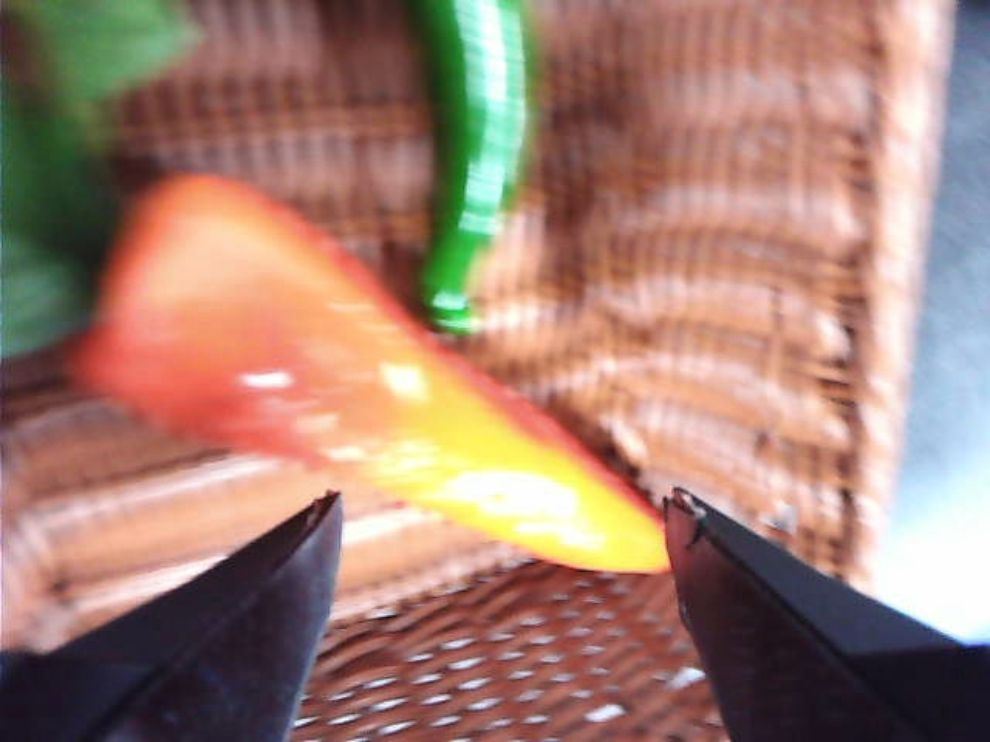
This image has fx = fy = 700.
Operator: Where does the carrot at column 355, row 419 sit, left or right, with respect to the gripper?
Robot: Pretty sure it's left.
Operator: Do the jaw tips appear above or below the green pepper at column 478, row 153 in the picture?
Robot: In the picture, the jaw tips are below the green pepper at column 478, row 153.
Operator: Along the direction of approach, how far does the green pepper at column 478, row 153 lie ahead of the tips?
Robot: Around 1.6 cm forward.
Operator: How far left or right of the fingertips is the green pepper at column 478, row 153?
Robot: 0.5 cm left, approximately.
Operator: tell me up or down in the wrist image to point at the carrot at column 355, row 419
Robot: I'd say up.
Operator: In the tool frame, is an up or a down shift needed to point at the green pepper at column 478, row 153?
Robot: Move up.
